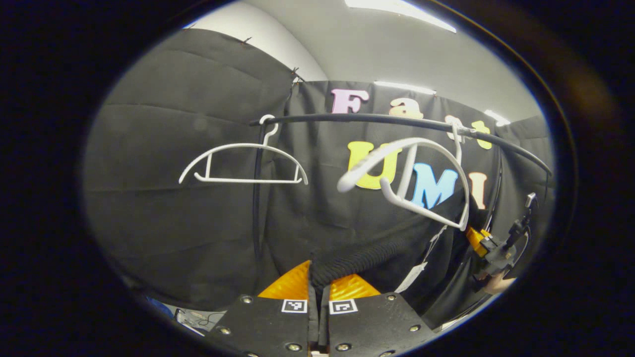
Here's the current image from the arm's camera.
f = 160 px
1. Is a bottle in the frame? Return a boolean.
false
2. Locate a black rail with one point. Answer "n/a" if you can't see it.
x=357, y=119
